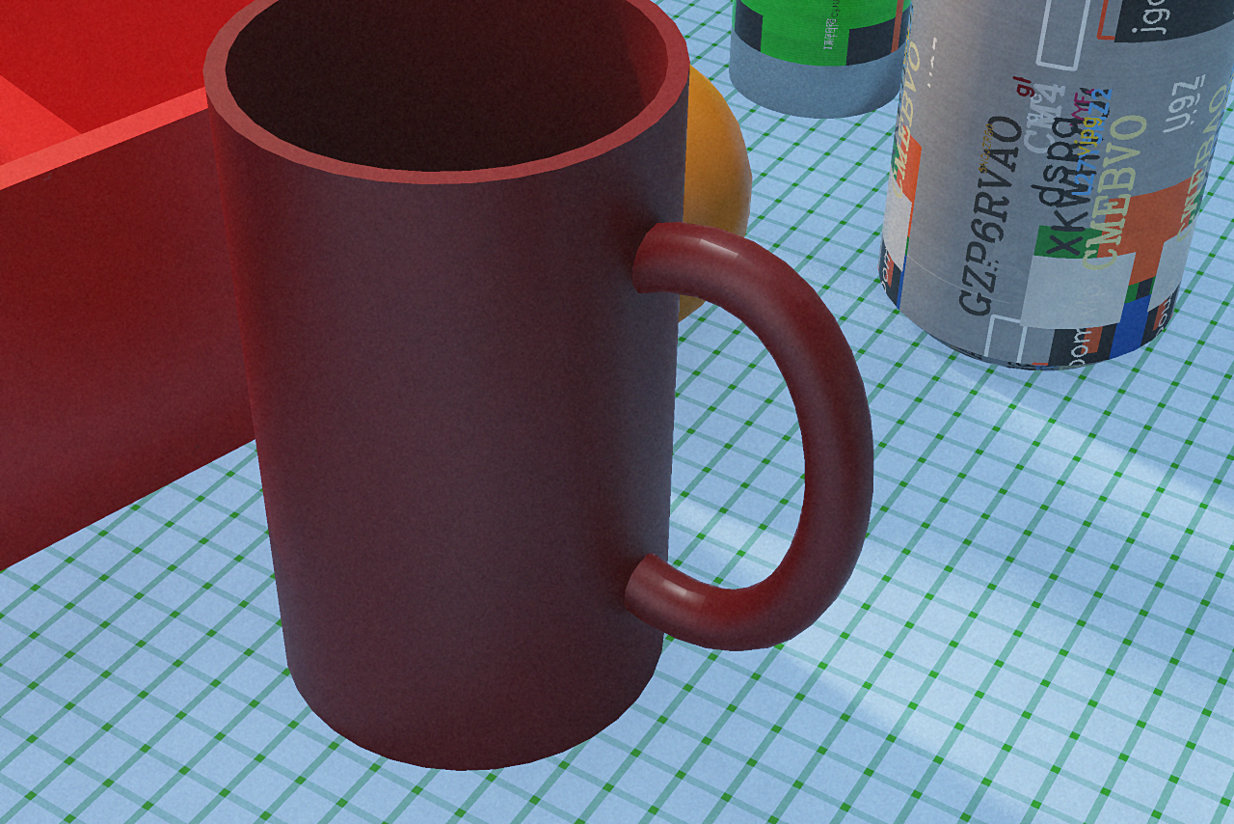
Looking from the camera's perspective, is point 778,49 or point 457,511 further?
point 778,49

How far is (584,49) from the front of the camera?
11.09 inches

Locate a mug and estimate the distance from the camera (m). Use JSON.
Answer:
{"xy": [496, 365], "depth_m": 0.248}

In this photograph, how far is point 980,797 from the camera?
0.297m

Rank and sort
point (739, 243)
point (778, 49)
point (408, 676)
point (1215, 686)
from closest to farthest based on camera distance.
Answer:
point (739, 243) → point (408, 676) → point (1215, 686) → point (778, 49)

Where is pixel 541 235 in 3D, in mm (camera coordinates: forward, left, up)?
(238, 10, 23)

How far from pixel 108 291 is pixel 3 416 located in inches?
1.11

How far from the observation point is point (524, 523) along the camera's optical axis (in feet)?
0.878

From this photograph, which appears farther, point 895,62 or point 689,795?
point 895,62

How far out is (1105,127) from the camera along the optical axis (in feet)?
1.124

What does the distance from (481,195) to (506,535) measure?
0.193 feet

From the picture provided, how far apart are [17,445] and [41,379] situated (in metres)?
0.013

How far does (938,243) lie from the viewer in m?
0.373

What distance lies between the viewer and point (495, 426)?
0.837 feet

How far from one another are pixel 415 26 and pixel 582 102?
0.094 feet

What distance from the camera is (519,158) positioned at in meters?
0.300

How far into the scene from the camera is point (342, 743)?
0.304 metres

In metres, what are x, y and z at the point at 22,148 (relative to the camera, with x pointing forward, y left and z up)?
(0.444, 0.145, 0.064)
